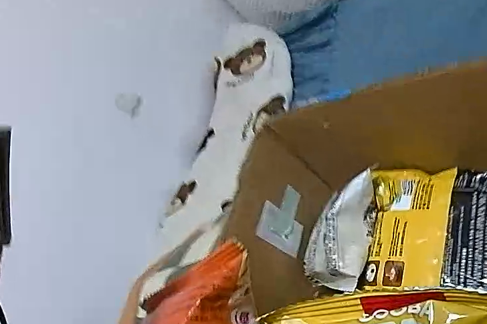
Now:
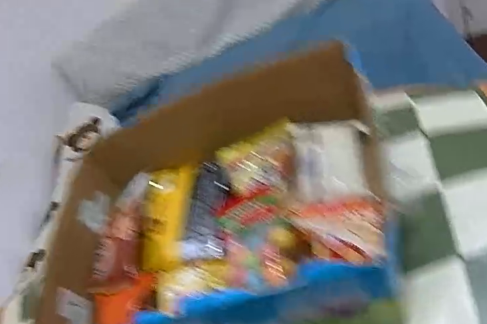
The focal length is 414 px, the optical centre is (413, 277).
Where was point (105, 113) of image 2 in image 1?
[271, 35]
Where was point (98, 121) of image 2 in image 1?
[263, 43]
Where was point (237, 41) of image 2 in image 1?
out of view
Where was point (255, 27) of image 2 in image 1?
out of view
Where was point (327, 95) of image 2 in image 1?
out of view
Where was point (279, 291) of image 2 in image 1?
out of view
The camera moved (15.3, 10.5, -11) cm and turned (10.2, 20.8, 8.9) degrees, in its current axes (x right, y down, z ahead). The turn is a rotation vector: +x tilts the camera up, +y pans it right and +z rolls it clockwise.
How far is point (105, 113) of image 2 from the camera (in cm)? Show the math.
In image 1: (271, 35)
Lens distortion: too large to triangulate
Depth ≈ 119.4 cm
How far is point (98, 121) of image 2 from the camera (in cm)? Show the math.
In image 1: (263, 43)
Lens distortion: too large to triangulate
Depth ≈ 114.4 cm
